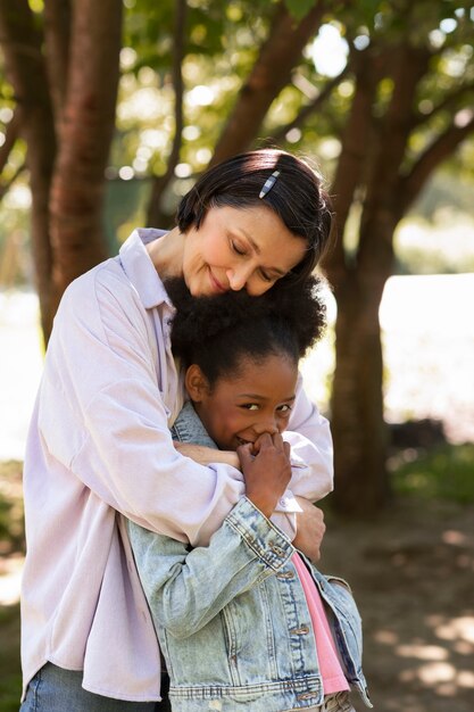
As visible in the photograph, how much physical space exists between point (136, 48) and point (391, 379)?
26.1ft

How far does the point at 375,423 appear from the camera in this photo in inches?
304

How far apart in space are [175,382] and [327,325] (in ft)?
1.56

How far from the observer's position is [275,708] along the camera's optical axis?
6.88 ft

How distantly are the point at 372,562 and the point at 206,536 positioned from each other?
5091mm

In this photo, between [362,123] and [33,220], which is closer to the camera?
[33,220]

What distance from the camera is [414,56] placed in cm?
707

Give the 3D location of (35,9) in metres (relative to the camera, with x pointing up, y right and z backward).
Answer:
(2.18, -1.27, -6.36)

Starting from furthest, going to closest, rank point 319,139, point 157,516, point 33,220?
point 319,139 → point 33,220 → point 157,516

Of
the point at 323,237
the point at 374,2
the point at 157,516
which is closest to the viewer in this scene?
the point at 157,516

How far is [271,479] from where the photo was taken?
2162 millimetres

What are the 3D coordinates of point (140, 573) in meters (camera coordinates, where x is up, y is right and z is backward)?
(-0.44, -0.20, -2.06)

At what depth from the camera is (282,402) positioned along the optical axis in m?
2.35

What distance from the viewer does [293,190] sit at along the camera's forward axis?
7.45 feet

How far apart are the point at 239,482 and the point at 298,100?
23.6ft

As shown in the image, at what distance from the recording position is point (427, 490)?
862cm

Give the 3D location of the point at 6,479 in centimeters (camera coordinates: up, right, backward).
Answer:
(-116, -216, -947)

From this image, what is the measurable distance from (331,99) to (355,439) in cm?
301

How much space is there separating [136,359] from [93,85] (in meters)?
1.99

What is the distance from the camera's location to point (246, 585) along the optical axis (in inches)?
81.3

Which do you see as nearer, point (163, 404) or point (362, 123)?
point (163, 404)

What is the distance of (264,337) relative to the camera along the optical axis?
2330 millimetres

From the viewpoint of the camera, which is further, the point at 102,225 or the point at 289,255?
the point at 102,225
